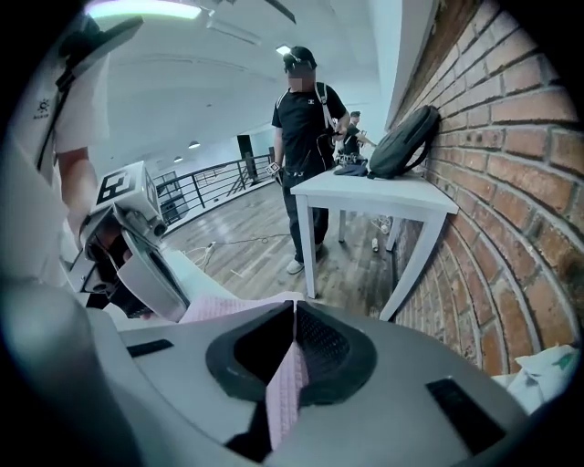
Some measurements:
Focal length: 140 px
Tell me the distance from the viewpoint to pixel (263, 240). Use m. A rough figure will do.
1.7 m.
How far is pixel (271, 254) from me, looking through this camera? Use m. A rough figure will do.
1.5 m.
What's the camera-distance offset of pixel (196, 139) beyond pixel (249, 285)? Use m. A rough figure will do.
2.3 m.
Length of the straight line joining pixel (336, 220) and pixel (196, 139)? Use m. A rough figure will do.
5.2 m.
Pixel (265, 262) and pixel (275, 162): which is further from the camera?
Pixel (265, 262).
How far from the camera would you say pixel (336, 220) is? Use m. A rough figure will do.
1.9 m.
